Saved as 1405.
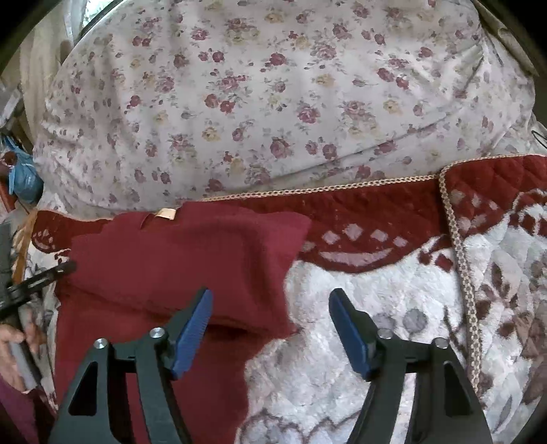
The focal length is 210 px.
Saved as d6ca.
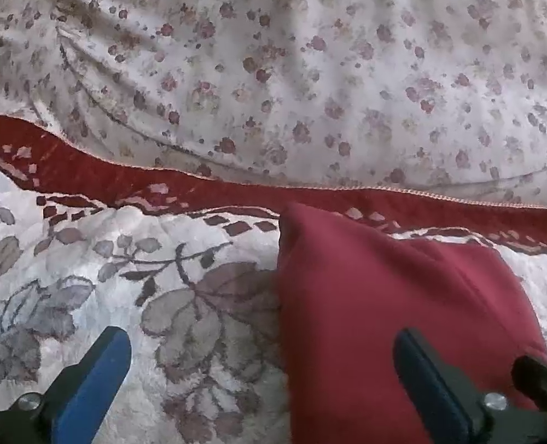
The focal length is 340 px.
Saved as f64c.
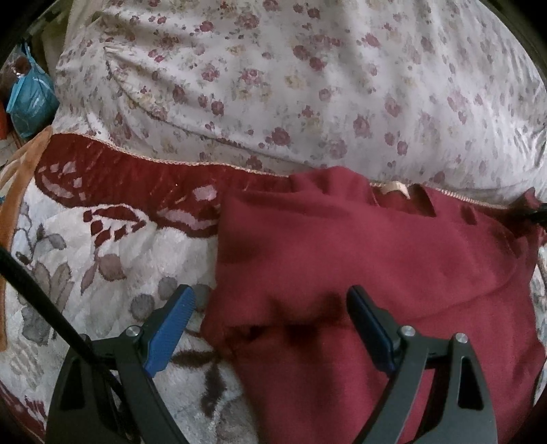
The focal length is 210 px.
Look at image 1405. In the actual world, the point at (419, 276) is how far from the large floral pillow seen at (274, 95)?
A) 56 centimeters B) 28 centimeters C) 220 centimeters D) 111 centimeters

B)

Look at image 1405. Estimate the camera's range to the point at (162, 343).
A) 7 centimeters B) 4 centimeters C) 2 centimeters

A)

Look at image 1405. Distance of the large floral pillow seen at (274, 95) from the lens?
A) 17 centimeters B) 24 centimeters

B)

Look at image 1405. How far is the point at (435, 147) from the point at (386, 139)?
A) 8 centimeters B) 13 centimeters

A)

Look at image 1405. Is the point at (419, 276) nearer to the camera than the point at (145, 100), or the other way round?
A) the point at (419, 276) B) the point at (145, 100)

A)

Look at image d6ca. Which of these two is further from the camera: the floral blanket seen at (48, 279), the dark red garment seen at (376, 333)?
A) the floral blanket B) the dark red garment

A)

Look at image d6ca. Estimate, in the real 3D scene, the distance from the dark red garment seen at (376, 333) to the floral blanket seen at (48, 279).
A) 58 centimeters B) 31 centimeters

B)

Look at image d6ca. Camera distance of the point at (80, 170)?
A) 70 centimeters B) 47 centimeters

B)

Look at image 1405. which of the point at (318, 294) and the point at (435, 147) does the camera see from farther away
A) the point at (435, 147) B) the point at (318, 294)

A)

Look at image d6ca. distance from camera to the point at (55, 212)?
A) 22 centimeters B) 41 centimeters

B)

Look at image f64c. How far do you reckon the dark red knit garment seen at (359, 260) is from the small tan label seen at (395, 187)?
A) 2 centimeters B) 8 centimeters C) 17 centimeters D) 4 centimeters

C)

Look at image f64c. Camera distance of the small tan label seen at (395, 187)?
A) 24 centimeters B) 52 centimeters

A)

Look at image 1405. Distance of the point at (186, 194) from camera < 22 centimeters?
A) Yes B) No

B)

